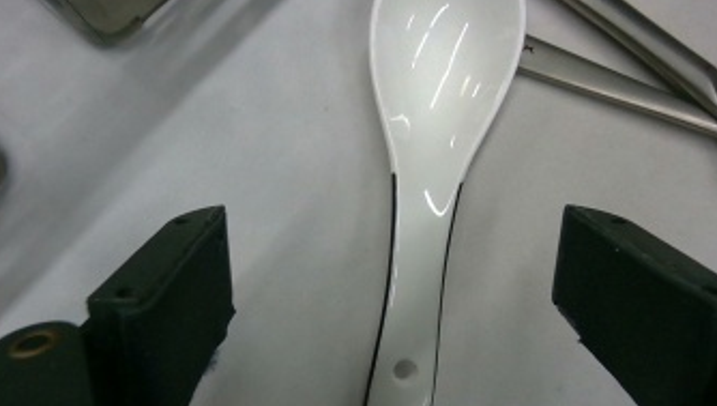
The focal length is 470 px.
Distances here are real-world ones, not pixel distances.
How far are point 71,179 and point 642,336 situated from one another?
0.14m

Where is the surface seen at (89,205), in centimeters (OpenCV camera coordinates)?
(-7.5, 0.1, 12.8)

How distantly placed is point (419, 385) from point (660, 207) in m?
0.09

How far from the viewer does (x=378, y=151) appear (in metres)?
0.14

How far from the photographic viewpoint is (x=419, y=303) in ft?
0.43

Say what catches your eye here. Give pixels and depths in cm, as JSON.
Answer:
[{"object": "steel knife", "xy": [675, 61], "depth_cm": 14.0}, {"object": "white ceramic spoon", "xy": [439, 136], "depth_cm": 13.9}]

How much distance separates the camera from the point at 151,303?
0.07m

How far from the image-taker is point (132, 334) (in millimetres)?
62

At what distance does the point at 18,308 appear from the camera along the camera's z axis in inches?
4.80

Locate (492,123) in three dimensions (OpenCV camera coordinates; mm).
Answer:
(41, -24, 141)

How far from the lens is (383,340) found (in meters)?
0.13

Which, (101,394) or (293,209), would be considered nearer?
(101,394)

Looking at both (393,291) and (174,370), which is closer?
(174,370)

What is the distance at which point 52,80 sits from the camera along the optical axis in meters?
0.13

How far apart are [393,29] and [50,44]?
0.10 metres

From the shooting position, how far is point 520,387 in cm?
13.0

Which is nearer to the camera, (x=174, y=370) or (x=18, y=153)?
(x=174, y=370)

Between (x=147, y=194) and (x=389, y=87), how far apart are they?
0.248ft
